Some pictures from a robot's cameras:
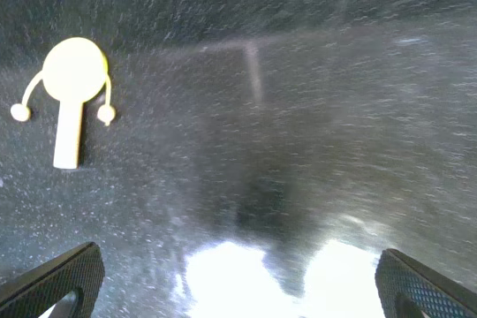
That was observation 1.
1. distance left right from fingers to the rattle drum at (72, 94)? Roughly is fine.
13 centimeters left
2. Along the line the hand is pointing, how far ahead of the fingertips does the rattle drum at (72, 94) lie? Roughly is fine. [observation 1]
Approximately 14 centimeters
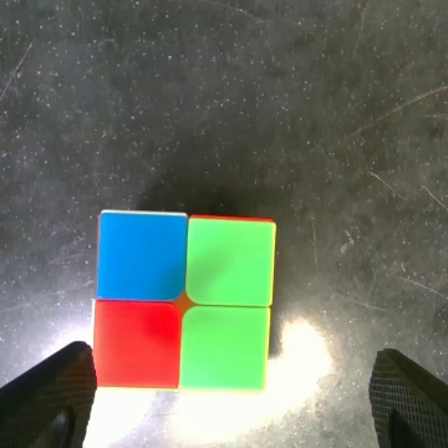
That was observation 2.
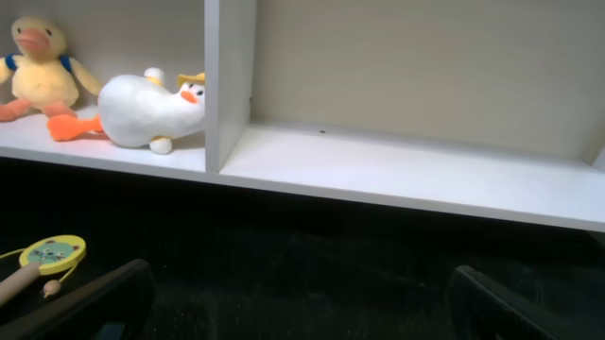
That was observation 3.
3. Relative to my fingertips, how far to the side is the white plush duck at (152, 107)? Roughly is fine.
16 centimeters left
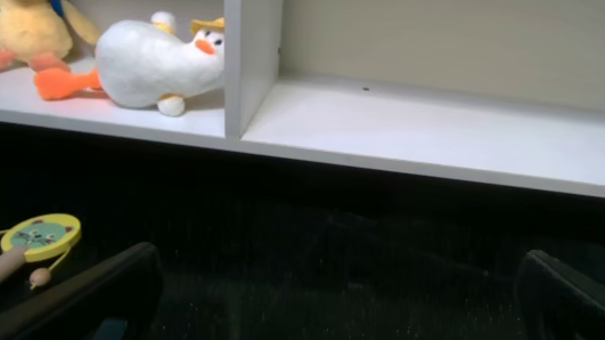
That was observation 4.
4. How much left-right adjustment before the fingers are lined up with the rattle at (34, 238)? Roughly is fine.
26 centimeters left
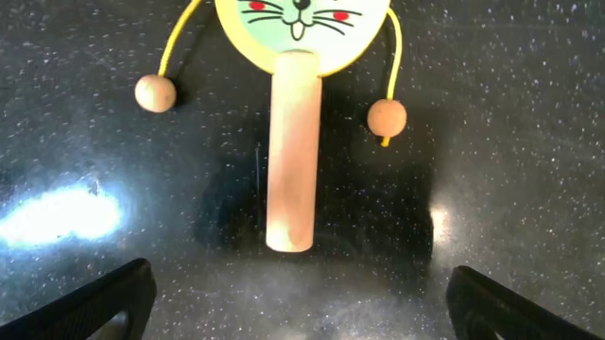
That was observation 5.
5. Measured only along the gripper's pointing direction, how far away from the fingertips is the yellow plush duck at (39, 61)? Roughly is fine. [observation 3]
Approximately 31 centimeters
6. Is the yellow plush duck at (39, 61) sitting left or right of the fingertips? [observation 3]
Left
